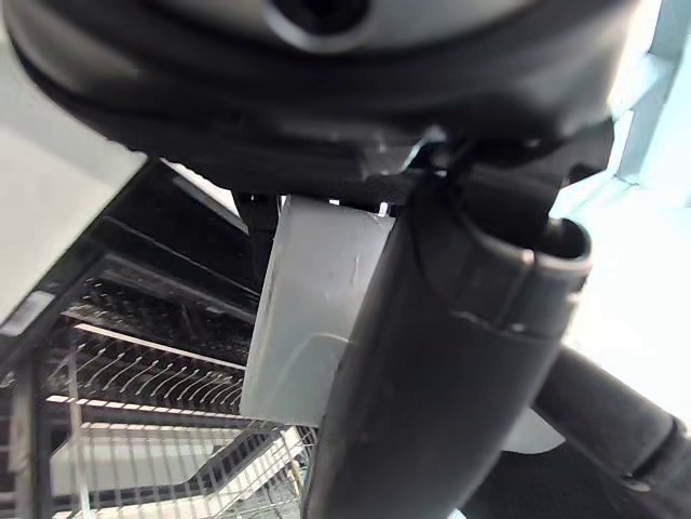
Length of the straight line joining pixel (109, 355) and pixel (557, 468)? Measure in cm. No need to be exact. Approximately 47 cm.
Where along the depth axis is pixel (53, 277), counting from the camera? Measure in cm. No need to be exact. Around 30 cm.
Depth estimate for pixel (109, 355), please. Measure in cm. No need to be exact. Its depth is about 40 cm.
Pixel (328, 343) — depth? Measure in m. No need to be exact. I'd say 0.09 m.
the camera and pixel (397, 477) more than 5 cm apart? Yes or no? Yes.
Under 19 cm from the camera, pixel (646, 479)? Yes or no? Yes.
